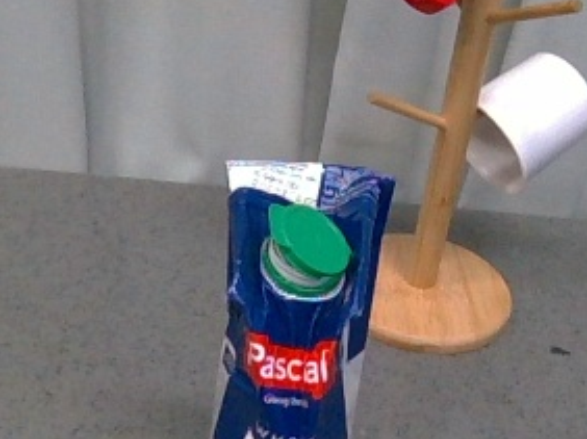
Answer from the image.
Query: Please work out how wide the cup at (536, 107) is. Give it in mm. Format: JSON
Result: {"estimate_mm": 62}
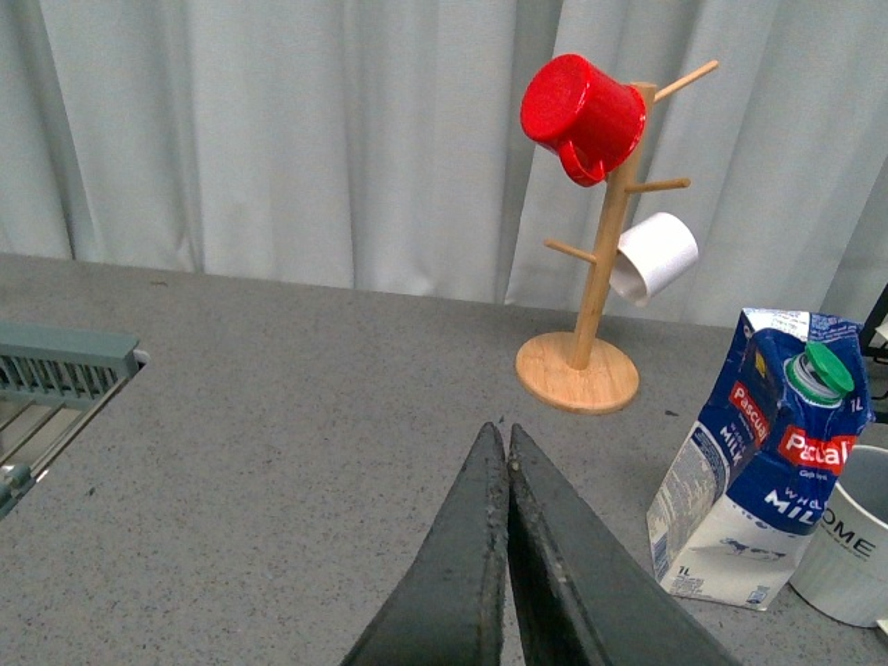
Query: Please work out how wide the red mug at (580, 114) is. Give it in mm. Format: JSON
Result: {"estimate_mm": 67}
